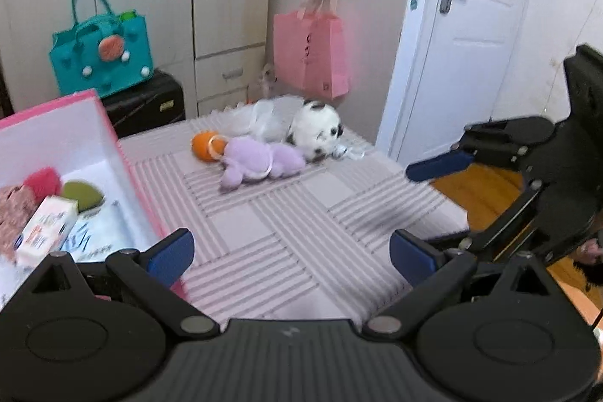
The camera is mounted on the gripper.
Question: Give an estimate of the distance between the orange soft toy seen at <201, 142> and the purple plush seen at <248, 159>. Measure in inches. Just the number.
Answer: 3

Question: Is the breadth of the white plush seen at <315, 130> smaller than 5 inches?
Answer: Yes

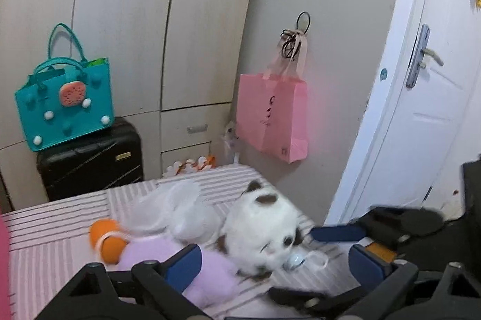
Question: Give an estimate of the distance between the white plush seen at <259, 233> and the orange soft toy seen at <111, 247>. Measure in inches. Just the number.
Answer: 5

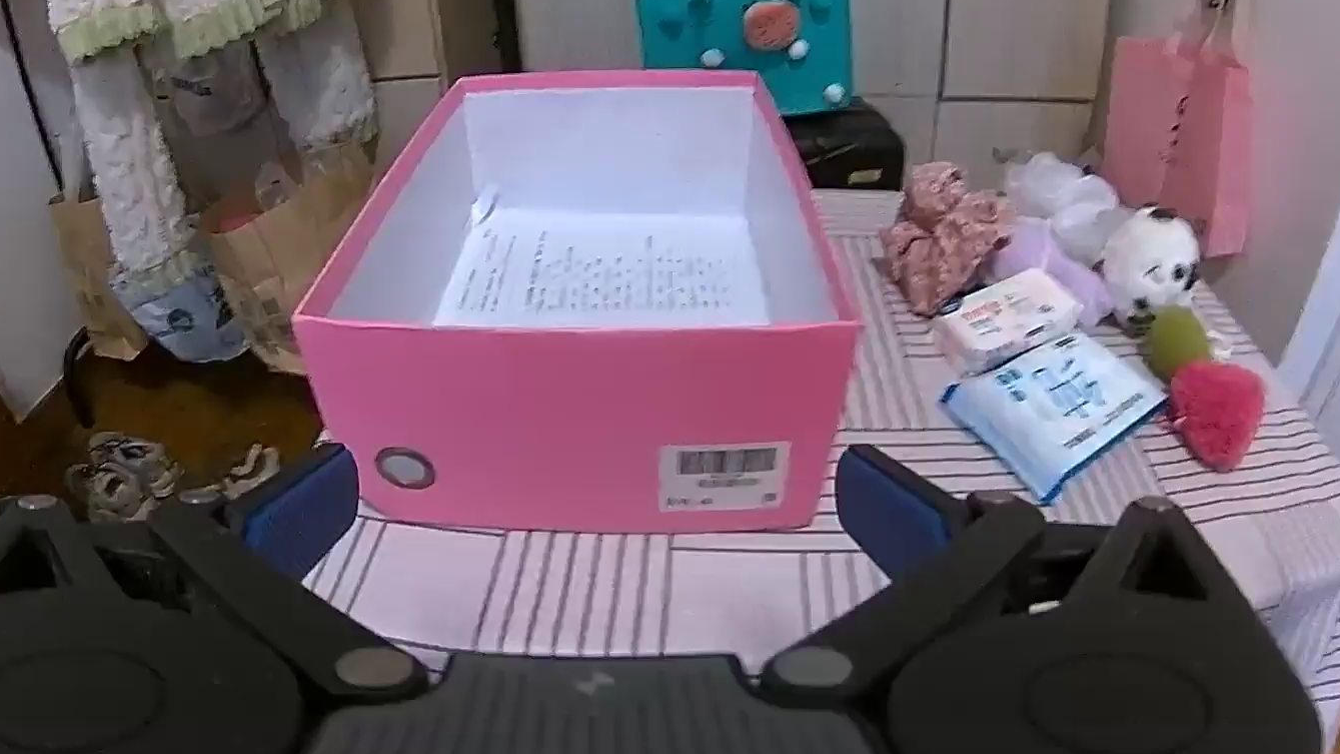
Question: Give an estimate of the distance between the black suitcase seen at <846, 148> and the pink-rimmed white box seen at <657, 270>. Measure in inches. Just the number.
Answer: 25

